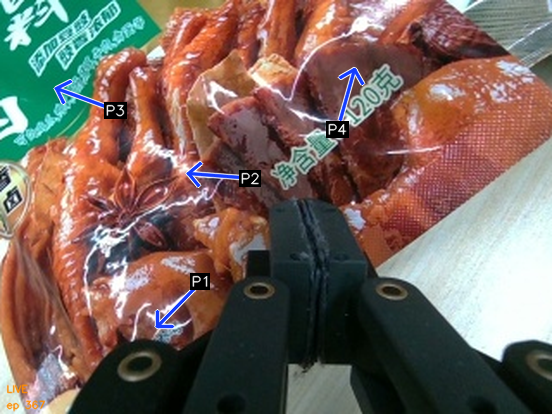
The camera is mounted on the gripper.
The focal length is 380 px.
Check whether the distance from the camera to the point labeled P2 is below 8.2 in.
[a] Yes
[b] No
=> a
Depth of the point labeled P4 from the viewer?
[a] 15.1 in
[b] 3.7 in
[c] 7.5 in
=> b
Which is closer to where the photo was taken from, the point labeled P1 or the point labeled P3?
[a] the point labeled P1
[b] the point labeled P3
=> a
